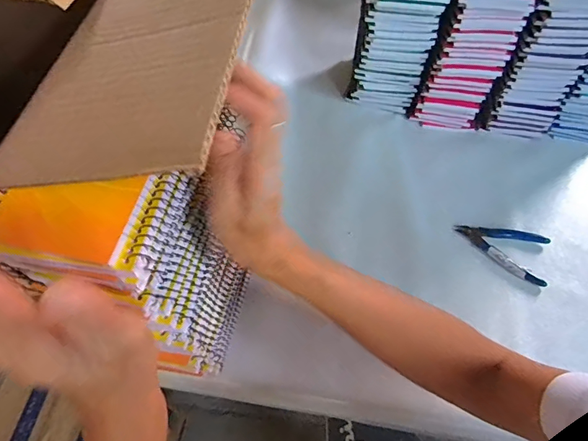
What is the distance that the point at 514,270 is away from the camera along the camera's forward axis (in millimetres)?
523

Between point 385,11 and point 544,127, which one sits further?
point 544,127

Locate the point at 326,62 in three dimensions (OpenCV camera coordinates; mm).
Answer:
(58, -280, 752)

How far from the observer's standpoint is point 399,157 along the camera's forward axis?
0.62m

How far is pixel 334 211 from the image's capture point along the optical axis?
0.58 meters

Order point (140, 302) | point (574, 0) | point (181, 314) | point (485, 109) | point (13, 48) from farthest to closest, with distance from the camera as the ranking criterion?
point (485, 109) → point (13, 48) → point (574, 0) → point (181, 314) → point (140, 302)

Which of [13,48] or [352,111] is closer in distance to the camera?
[13,48]

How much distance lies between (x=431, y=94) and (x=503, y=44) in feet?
0.37

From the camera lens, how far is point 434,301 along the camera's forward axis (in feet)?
1.69

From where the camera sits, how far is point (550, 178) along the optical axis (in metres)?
0.60

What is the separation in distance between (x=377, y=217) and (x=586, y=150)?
0.36 m

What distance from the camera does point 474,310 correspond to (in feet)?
1.66

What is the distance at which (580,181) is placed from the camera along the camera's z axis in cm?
60.3

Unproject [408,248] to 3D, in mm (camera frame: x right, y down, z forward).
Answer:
(151, 36, 551)

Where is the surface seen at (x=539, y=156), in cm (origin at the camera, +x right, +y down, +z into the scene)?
(37.6, -9.8, 62.7)

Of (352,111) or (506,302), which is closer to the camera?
(506,302)

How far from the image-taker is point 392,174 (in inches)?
23.93

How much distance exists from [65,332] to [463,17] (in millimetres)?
530

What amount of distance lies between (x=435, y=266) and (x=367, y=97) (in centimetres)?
29.0

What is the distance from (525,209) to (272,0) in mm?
590

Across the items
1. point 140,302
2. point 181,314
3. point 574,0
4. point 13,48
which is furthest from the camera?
point 13,48

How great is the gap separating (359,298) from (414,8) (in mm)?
372

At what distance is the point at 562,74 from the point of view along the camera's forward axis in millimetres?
558
